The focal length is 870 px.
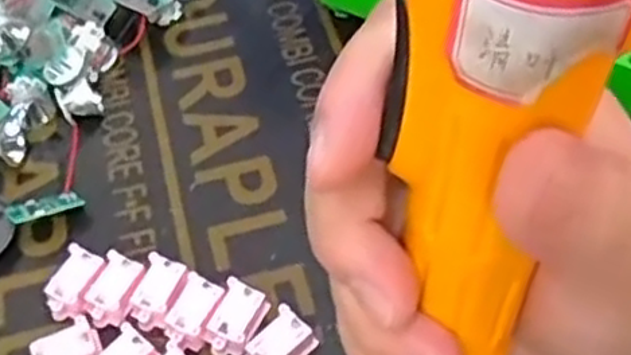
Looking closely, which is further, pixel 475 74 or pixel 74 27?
pixel 74 27

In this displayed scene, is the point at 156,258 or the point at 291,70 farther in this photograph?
the point at 291,70

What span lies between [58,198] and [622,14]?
0.302 meters

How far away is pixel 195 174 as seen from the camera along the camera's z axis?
41.0 centimetres

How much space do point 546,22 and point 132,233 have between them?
277mm

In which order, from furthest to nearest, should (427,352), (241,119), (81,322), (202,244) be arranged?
(241,119)
(202,244)
(81,322)
(427,352)

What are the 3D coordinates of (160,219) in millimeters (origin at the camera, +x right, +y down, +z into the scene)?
(-71, 19, 395)

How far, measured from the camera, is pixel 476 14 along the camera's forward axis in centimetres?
15.2

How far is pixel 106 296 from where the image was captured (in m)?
0.360

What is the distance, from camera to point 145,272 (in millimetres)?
365

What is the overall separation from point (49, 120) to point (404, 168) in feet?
0.933

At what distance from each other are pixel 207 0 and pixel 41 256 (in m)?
0.179

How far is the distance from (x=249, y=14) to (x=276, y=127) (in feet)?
0.274

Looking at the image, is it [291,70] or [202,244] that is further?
[291,70]

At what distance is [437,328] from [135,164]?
24.3 cm

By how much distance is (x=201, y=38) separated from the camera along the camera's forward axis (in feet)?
1.529

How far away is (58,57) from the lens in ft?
1.421

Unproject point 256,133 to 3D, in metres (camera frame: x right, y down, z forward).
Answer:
(-0.029, -0.021, 0.424)

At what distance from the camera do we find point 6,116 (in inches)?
16.16

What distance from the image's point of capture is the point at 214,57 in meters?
0.457

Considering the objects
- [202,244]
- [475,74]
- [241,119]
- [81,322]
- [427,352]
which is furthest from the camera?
[241,119]

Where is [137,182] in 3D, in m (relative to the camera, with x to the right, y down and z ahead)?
(-0.084, 0.002, 0.409)

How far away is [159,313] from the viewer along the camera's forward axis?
352 millimetres
